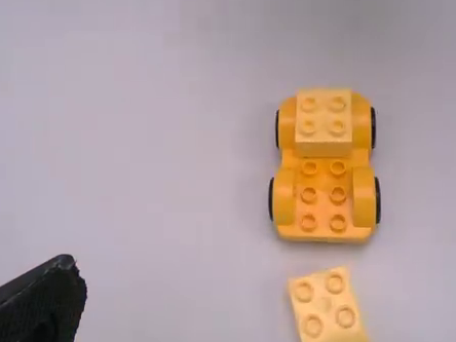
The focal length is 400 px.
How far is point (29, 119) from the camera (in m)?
0.319
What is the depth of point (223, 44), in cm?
32.7
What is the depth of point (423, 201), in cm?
23.7
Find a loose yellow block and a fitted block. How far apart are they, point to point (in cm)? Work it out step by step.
Loose yellow block: pixel (332, 320), depth ≈ 19.2 cm
Fitted block: pixel (324, 122), depth ≈ 22.8 cm
Gap across the image ≈ 9.6 cm
Depth gap = 22.8 - 19.2 = 3.6 cm
Distance = √(gap across the image² + depth gap²) = √(9.6² + 3.6²) = 10.3 cm
